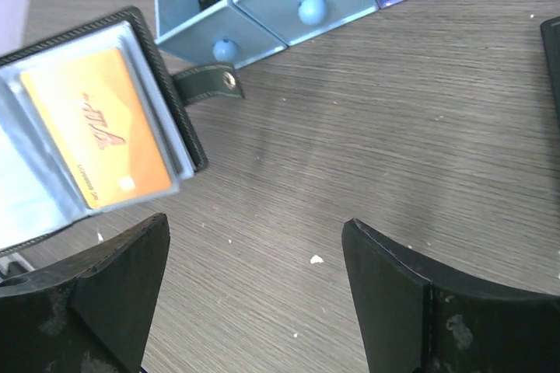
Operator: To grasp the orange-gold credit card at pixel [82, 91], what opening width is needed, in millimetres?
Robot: 53 millimetres
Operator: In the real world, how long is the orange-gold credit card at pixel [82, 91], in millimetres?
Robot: 82 millimetres
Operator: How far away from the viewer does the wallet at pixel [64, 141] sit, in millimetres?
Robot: 188 millimetres
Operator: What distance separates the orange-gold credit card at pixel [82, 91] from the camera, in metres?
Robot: 0.178 metres
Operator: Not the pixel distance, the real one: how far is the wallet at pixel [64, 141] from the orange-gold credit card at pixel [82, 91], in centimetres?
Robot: 3.2 centimetres
